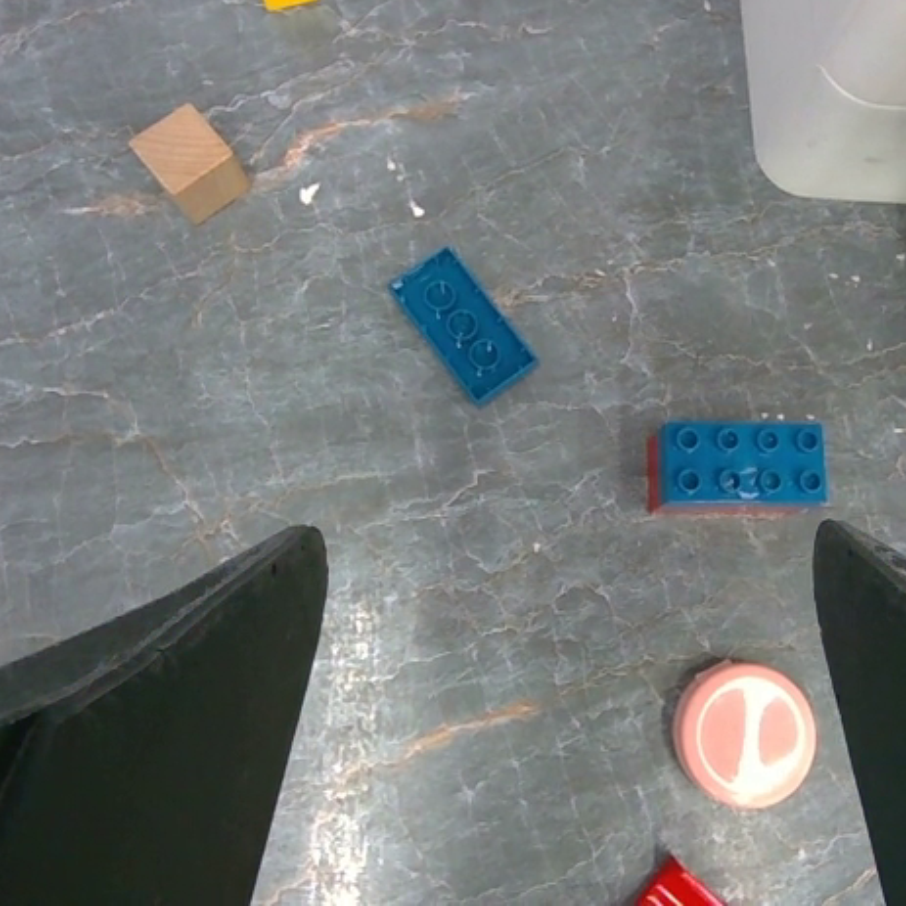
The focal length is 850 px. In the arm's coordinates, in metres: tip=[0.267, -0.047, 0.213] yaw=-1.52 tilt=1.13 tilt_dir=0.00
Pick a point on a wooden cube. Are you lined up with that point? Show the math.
Wooden cube: at (181, 147)
Going straight down, the gripper lands at: (521, 603)
Error right in the image ≈ -0.139 m
Error up in the image ≈ 0.178 m
Image right, in the arm's axes = (cos(yaw), sin(yaw)) = (cos(-1.52), sin(-1.52)) = (0.051, -0.999)
Image up, in the arm's axes = (-sin(yaw), cos(yaw)) = (0.999, 0.051)
Move = error right × image right + error up × image up = -0.139 × (0.051, -0.999) + 0.178 × (0.999, 0.051) = (0.171, 0.148) m
New position = tip + move = (0.267, -0.047) + (0.171, 0.148) = (0.438, 0.101) m
Distance to move = √(0.171² + 0.148²) = 0.226 m
Lined up (within 0.02 m)? 0.226 ≥ 0.02, so no
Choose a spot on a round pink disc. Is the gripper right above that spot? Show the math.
Round pink disc: at (744, 728)
Going straight down, the gripper lands at: (521, 603)
Error right in the image ≈ 0.087 m
Error up in the image ≈ -0.049 m
Image right, in the arm's axes = (cos(yaw), sin(yaw)) = (cos(-1.52), sin(-1.52)) = (0.051, -0.999)
Image up, in the arm's axes = (-sin(yaw), cos(yaw)) = (0.999, 0.051)
Move = error right × image right + error up × image up = 0.087 × (0.051, -0.999) + (-0.049) × (0.999, 0.051) = (-0.045, -0.089) m
New position = tip + move = (0.267, -0.047) + (-0.045, -0.089) = (0.222, -0.136) m
Distance to move = √((-0.045)² + (-0.089)²) = 0.100 m
Lined up (within 0.02 m)? 0.100 ≥ 0.02, so no
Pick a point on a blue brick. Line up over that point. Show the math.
Blue brick: at (480, 347)
Going straight down, the gripper lands at: (521, 603)
Error right in the image ≈ -0.018 m
Error up in the image ≈ 0.105 m
Image right, in the arm's axes = (cos(yaw), sin(yaw)) = (cos(-1.52), sin(-1.52)) = (0.051, -0.999)
Image up, in the arm's axes = (-sin(yaw), cos(yaw)) = (0.999, 0.051)
Move = error right × image right + error up × image up = -0.018 × (0.051, -0.999) + 0.105 × (0.999, 0.051) = (0.104, 0.023) m
New position = tip + move = (0.267, -0.047) + (0.104, 0.023) = (0.371, -0.024) m
Distance to move = √(0.104² + 0.023²) = 0.107 m
Already lined up (within 0.02 m)? 0.107 ≥ 0.02, so no
